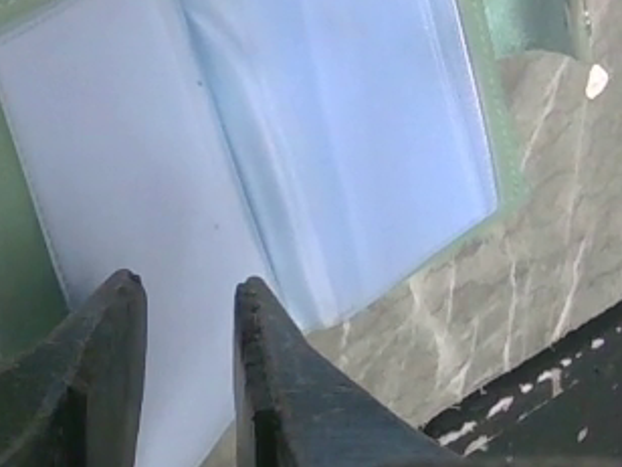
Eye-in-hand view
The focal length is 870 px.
Give me the depth of pixel (568, 362). (in inches)
11.0 in
Tell me the distance between the camera and pixel (126, 112). (in inches)
7.1 in
Estimate the distance that separates pixel (61, 445) and pixel (126, 112). (in inches)
4.4 in
What distance separates pixel (132, 217) from the camera, in inches?
7.3 in
